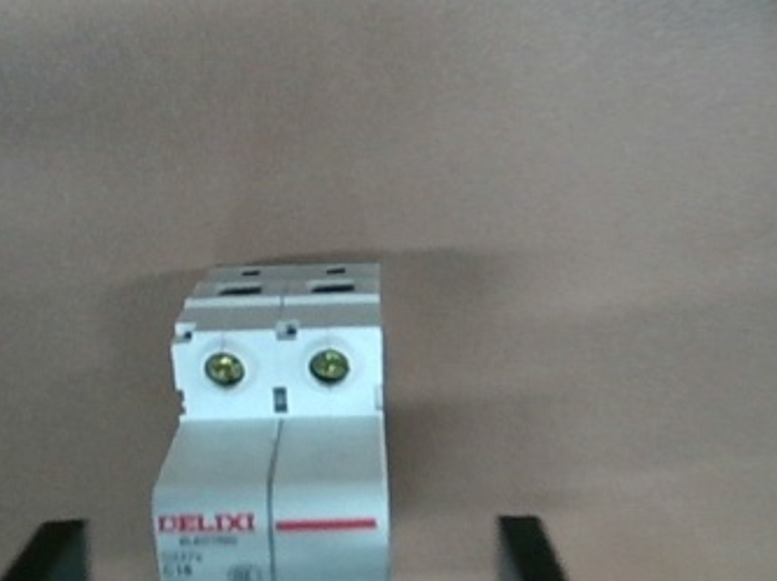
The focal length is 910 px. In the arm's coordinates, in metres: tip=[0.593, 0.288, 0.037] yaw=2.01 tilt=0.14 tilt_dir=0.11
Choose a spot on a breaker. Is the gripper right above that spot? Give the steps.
Breaker: at (276, 509)
Going straight down, the gripper lands at: (291, 551)
Offset right in the picture ≈ 0.002 m
Offset up in the picture ≈ 0.025 m
Picture right, in the arm's axes = (cos(yaw), sin(yaw)) = (cos(2.01), sin(2.01)) = (-0.425, 0.905)
Picture up, in the arm's axes = (-sin(yaw), cos(yaw)) = (-0.905, -0.425)
Move = offset right × picture right + offset up × picture up = 0.002 × (-0.425, 0.905) + 0.025 × (-0.905, -0.425) = (-0.023, -0.009) m
Goal = tip + move = (0.593, 0.288) + (-0.023, -0.009) = (0.570, 0.279) m
Distance to move = √((-0.023)² + (-0.009)²) = 0.025 m
Lined up (within 0.02 m)? 0.025 ≥ 0.02, so no
